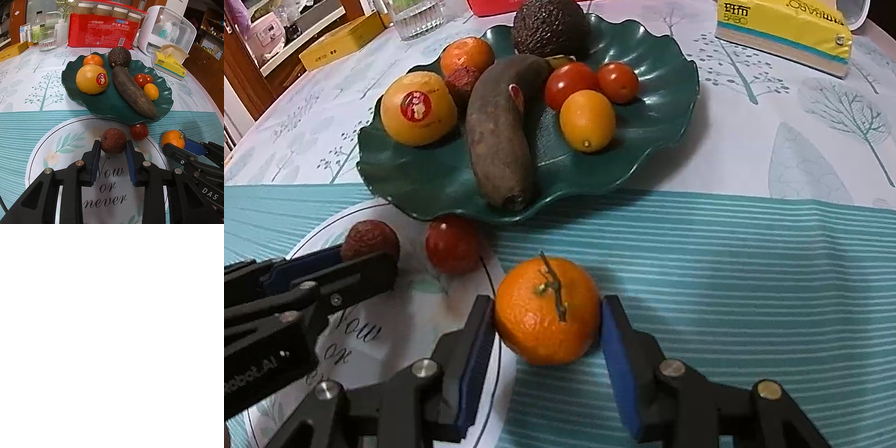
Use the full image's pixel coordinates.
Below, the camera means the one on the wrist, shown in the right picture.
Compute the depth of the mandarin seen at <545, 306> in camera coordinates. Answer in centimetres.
The mandarin seen at <545, 306> sits about 10.8 cm away.
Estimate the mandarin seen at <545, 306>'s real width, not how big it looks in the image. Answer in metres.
0.037 m wide.
